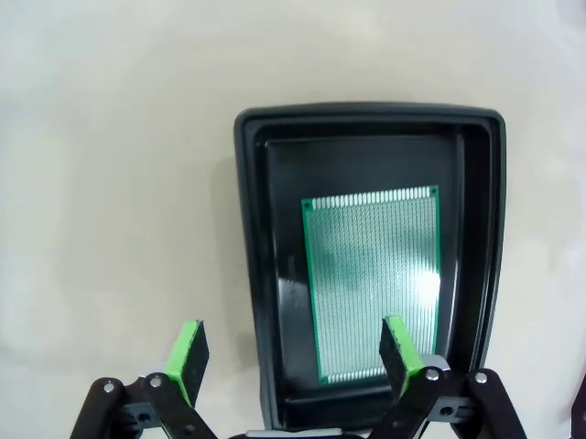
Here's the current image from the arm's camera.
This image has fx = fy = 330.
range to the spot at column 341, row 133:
164 millimeters
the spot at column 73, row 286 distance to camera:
182 millimeters
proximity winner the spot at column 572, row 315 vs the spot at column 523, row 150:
the spot at column 523, row 150
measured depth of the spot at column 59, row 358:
193 millimeters
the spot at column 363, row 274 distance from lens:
184 millimeters
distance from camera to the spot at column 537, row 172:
177 millimeters
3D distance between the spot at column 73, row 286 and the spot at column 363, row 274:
185 millimeters
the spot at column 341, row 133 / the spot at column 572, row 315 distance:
253 millimeters
